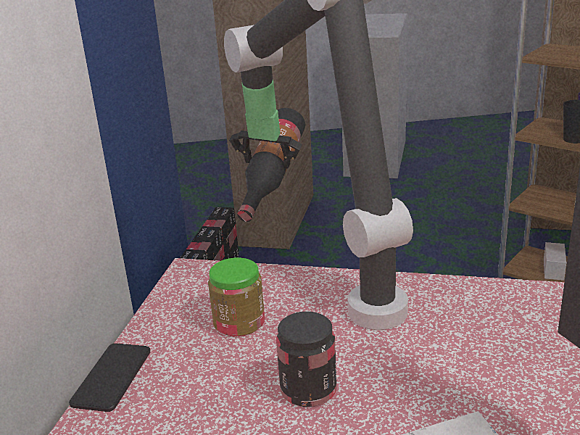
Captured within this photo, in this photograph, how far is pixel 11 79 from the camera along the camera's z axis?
3.427 feet

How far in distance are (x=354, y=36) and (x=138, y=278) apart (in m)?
1.482

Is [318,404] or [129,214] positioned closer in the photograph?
[318,404]

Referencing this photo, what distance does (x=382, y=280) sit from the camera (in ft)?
3.664

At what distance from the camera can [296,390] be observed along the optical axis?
0.971m

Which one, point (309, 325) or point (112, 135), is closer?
point (309, 325)

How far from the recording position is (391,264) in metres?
1.112

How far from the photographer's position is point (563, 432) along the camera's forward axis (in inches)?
36.08

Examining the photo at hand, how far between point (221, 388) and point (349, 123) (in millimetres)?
433

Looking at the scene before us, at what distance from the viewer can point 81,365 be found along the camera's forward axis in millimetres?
1288

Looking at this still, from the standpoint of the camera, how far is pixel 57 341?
1.204 meters

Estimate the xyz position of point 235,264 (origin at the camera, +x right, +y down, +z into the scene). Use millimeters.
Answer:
(-88, 76, 1147)

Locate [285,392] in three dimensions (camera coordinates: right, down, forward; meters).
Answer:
(-0.007, 0.245, 0.989)

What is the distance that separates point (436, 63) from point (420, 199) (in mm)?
1161

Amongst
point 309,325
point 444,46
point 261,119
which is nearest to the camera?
point 309,325

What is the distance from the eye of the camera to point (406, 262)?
8.896 ft

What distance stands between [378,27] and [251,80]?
218.9 centimetres
